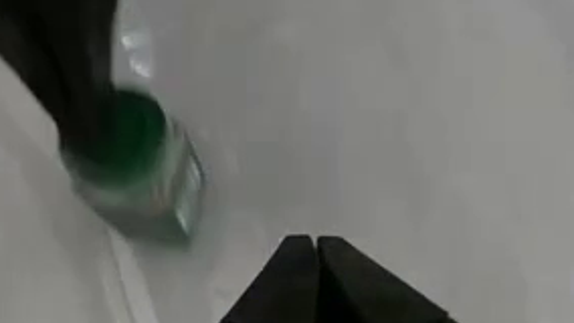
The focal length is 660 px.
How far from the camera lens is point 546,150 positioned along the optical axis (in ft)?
1.205

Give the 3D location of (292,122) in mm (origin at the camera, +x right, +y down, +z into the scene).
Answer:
(2, -23, 375)

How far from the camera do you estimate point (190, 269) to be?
1.137 feet

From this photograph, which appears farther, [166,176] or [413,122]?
[413,122]

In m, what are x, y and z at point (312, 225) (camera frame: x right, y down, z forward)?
(0.013, 0.034, 0.354)

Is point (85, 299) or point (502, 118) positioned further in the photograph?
point (502, 118)

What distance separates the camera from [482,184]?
361 millimetres

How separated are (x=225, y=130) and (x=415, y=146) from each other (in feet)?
0.351

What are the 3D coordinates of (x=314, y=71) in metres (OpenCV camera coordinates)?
(0.015, -0.053, 0.386)

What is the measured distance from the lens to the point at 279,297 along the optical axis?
8.0cm

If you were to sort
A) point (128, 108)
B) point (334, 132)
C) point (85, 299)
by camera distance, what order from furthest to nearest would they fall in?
1. point (334, 132)
2. point (85, 299)
3. point (128, 108)

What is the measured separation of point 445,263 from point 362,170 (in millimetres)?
66

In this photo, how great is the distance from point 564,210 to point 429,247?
0.075 meters

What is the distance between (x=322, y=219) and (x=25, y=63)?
179mm

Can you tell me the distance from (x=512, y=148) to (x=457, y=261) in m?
0.072

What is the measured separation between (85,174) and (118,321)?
105mm

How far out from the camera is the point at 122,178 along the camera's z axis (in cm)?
26.6

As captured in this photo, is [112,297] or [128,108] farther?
[112,297]

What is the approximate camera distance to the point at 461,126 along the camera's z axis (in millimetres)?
373

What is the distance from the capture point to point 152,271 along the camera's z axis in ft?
1.136

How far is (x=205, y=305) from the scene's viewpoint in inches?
13.40

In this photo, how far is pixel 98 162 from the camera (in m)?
0.264

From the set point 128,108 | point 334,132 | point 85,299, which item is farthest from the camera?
point 334,132
